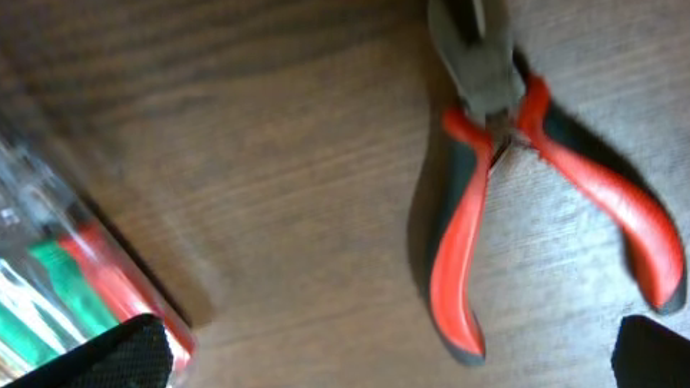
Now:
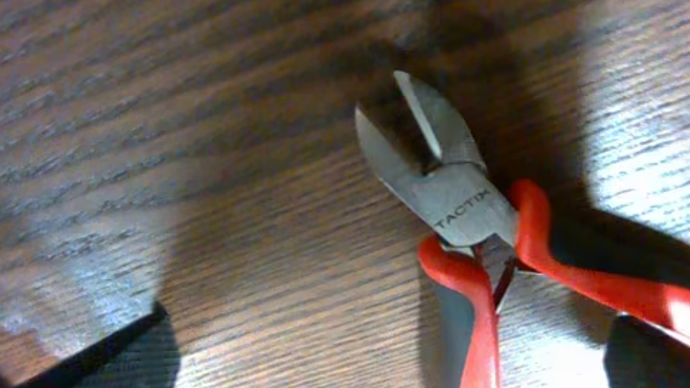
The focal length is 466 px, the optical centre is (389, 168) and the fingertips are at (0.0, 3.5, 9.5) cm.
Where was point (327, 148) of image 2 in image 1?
[376, 32]
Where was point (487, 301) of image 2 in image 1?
[487, 161]
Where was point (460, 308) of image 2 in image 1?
[466, 160]
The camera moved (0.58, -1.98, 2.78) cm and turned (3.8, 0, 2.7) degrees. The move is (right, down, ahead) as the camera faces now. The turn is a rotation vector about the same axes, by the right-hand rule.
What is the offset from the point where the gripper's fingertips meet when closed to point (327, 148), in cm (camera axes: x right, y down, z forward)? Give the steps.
In image 1: (376, 32)
Lens distortion: small
Corrected for the turn = (376, 32) rotated by (-3.8, 0, -2.7) degrees = (371, 66)
Disparity in y = 66 - 148 = -82 px
Pixels from centre = 66 - 168 = -102 px
Depth = (focal length * move down - pixels from centre * move ahead) / disparity = (466 * (-1.98) - (-102) * 2.78) / (-82) = (-922.68 - (-283.56)) / (-82) = -639.12 / (-82) = 7.8 cm
Right of the camera = (x - centre x) * depth / focal length = (327 - 389) * 7.8 / 466 = -1.0 cm
Down from the camera = (y - centre y) * depth / focal length = (148 - 168) * 7.8 / 466 = -0.3 cm
From the fingertips = (right, down, depth) - fingertips = (-1.0, -0.3, 7.8) - (0.0, 3.5, 9.5) = (-1.0, -3.8, -1.7) cm
Between the fingers? no
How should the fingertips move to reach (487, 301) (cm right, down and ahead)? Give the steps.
In image 1: (487, 161)
Lens distortion: small
Corrected for the turn = (487, 161) rotated by (-3.8, 0, -2.7) degrees = (487, 187)
Disparity in y = 187 - 301 = -114 px
Pixels from centre = 187 - 168 = 19 px
Depth = (focal length * move down - pixels from centre * move ahead) / disparity = (466 * (-1.98) - 19 * 2.78) / (-114) = (-922.68 - 52.82) / (-114) = -975.5 / (-114) = 8.6 cm
Right of the camera = (x - centre x) * depth / focal length = (487 - 389) * 8.6 / 466 = 1.8 cm
Down from the camera = (y - centre y) * depth / focal length = (301 - 168) * 8.6 / 466 = 2.5 cm
From the fingertips = (right, down, depth) - fingertips = (1.8, 2.5, 8.6) - (0.0, 3.5, 9.5) = (1.8, -1.0, -0.9) cm
Between the fingers? maybe
